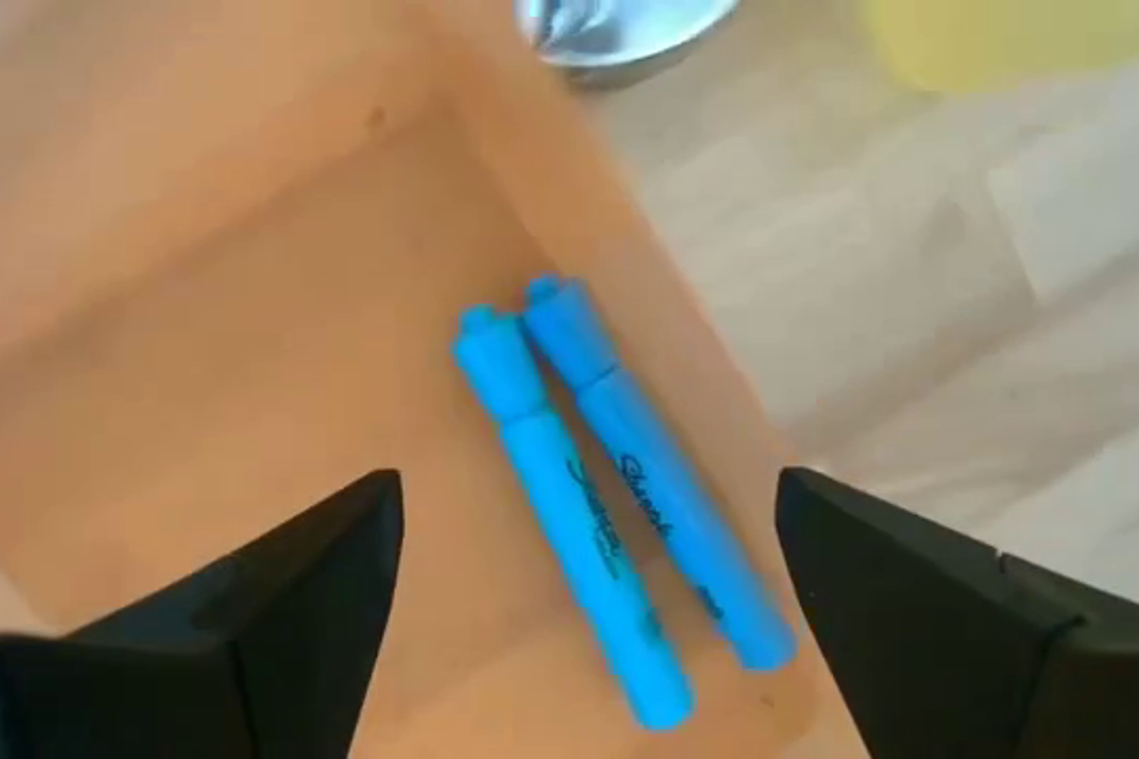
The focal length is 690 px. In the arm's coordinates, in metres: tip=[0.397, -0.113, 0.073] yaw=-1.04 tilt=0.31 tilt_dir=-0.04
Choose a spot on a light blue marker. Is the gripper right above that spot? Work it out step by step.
Light blue marker: pixel (564, 325)
Spot straight below the gripper: (533, 438)
Gap right in the image: about 0.008 m
Gap up in the image: about 0.028 m
Image right, in the arm's axes = (cos(yaw), sin(yaw)) = (cos(-1.04), sin(-1.04)) = (0.506, -0.862)
Image up, in the arm's axes = (-sin(yaw), cos(yaw)) = (0.862, 0.506)
Move = gap right * image right + gap up * image up = 0.008 * (0.506, -0.862) + 0.028 * (0.862, 0.506) = (0.028, 0.007) m
Goal = tip + move = (0.397, -0.113) + (0.028, 0.007) = (0.425, -0.106) m
Distance to move = sqrt(0.028^2 + 0.007^2) = 0.029 m
Lined up (within 0.02 m)? 0.029 >= 0.02, so no
